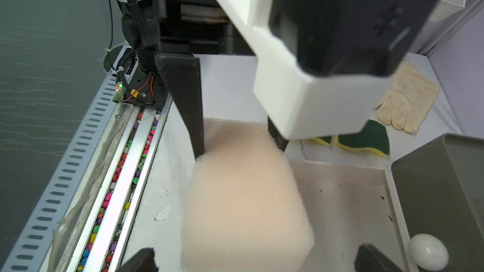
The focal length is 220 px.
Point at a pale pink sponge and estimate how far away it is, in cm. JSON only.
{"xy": [246, 229], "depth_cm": 10.8}
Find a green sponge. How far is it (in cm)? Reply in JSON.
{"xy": [371, 140], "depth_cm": 45.2}
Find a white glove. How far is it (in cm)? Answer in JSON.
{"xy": [407, 101], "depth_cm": 55.5}
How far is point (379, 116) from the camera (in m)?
0.513
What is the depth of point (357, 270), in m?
0.096
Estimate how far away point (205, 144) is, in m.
0.151
